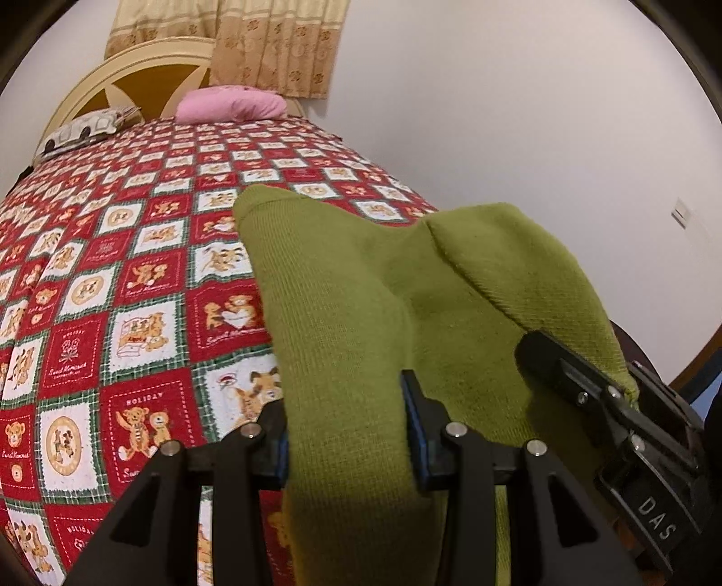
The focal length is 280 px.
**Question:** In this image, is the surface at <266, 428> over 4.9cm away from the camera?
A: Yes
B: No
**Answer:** A

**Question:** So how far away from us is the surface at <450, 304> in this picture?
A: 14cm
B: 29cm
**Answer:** A

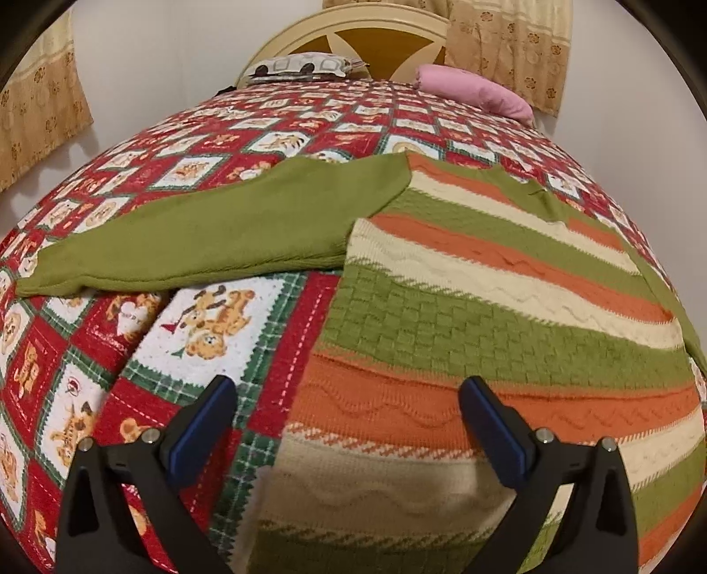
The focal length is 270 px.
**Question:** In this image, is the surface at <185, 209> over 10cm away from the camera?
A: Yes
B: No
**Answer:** A

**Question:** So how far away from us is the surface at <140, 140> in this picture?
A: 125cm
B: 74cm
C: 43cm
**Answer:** C

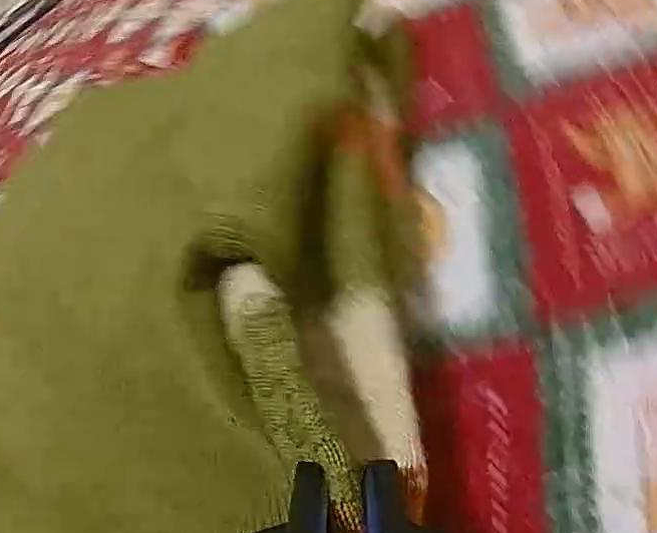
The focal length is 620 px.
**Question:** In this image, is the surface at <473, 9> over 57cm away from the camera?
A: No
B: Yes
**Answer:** A

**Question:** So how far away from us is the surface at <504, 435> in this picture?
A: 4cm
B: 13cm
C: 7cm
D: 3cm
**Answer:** B

